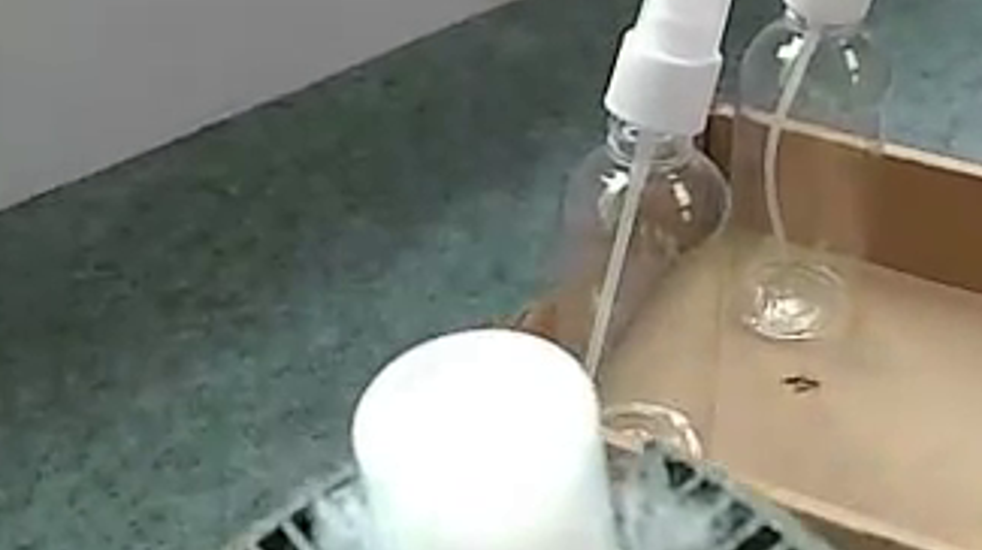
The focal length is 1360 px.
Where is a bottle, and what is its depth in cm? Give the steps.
Position in the image: (811, 64)
Endpoints: (742, 82), (886, 96)
Span in the image = √((886 - 742)² + (96 - 82)²) = 145 px
Physical span ≈ 3.9 cm
Distance from the camera = focal length · physical span / span in the image = 1360 · 3.9 / 145 = 36.6 cm
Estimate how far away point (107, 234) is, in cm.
46.3
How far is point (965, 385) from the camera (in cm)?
39.6
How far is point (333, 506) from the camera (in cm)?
12.1
